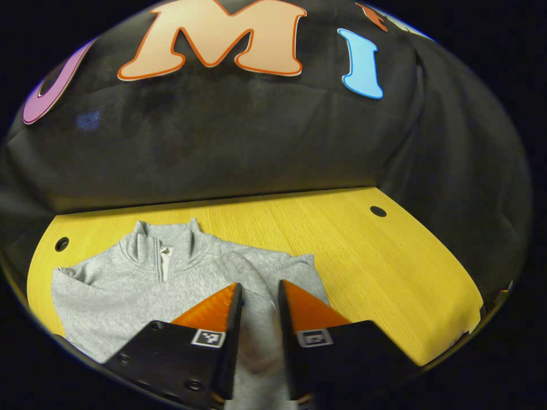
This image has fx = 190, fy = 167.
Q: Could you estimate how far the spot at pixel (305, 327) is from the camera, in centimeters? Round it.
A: Estimated at 8 centimeters.
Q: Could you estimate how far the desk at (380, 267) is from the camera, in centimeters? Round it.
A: Estimated at 29 centimeters.
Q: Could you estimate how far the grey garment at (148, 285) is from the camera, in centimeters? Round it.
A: Estimated at 19 centimeters.
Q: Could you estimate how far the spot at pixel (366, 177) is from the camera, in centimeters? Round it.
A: Estimated at 52 centimeters.
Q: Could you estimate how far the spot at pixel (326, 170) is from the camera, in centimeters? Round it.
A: Estimated at 44 centimeters.
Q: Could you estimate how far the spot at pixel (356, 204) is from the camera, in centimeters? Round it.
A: Estimated at 47 centimeters.
